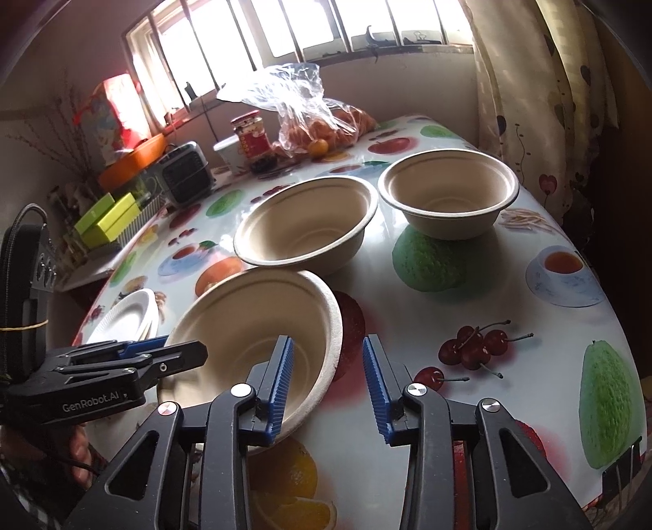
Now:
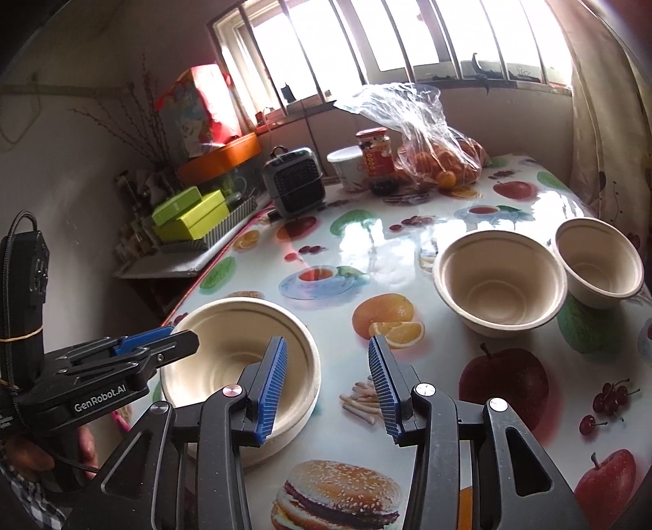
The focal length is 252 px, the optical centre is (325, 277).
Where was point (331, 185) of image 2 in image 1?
[224, 172]
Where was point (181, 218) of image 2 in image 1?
[98, 224]
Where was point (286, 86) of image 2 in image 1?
[188, 85]
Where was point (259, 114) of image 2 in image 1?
[167, 115]
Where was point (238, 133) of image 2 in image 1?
[148, 136]
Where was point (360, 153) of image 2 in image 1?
[237, 138]
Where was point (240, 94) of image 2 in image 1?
[149, 99]
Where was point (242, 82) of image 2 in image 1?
[152, 86]
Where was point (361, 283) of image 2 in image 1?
[211, 253]
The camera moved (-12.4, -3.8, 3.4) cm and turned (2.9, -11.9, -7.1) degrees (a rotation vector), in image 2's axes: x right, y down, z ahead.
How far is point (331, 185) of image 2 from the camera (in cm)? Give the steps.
Match in image 1: (224, 172)
Lens distortion: too large to triangulate
Estimated depth ≈ 64.1 cm
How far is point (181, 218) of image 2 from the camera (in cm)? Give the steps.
Match in image 1: (98, 224)
Lens distortion: too large to triangulate
Estimated depth ≈ 55.3 cm
